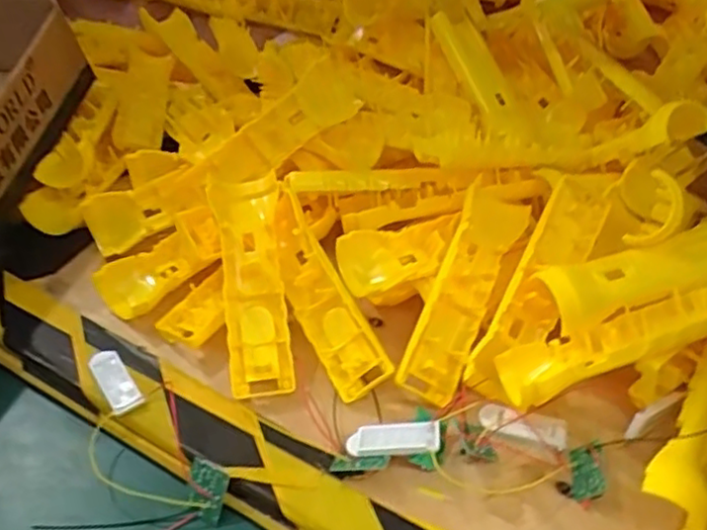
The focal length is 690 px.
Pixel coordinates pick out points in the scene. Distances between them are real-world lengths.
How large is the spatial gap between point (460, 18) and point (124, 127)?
345 millimetres

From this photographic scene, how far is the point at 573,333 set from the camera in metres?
0.455

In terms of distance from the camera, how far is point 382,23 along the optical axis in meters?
0.742

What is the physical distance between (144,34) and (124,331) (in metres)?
0.329

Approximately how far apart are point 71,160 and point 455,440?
1.220ft

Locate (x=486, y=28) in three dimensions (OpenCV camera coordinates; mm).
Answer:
(147, -263, 763)

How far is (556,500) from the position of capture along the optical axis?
0.428 meters

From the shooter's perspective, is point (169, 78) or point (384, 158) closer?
point (384, 158)

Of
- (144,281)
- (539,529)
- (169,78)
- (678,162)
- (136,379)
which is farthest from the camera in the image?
(169,78)

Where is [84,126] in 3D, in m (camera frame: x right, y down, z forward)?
(-0.228, -0.118, 0.583)

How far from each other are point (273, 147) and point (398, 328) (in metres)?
0.179

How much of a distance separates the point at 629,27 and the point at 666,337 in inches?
21.87

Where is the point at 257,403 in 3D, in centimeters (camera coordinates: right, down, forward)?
(-6.5, 9.3, 46.3)

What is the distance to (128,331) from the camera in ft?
1.626

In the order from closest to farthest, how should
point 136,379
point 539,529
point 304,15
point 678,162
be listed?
point 539,529 < point 136,379 < point 678,162 < point 304,15

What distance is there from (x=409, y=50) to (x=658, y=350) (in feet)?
1.532

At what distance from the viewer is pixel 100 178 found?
58.9cm

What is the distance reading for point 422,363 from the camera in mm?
462

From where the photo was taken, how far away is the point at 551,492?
1.413ft

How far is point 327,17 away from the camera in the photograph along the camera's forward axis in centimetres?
84.8

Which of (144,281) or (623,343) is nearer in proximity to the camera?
(623,343)

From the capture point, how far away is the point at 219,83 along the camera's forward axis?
0.714 m
